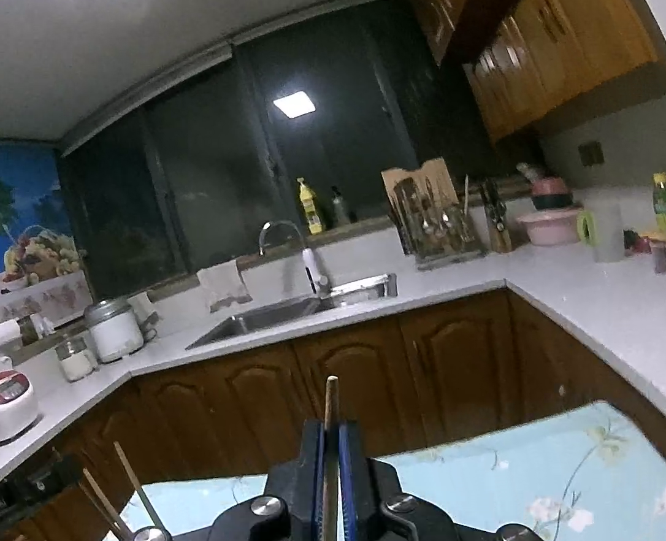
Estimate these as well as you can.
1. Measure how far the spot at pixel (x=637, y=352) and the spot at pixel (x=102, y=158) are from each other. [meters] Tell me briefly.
approx 2.62 m
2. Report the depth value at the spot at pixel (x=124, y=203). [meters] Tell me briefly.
The depth is 2.02 m.
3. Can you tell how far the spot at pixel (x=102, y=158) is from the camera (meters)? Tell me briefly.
The camera is 2.01 m from the spot at pixel (x=102, y=158).
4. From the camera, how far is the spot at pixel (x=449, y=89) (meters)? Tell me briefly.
Depth: 1.67 m.
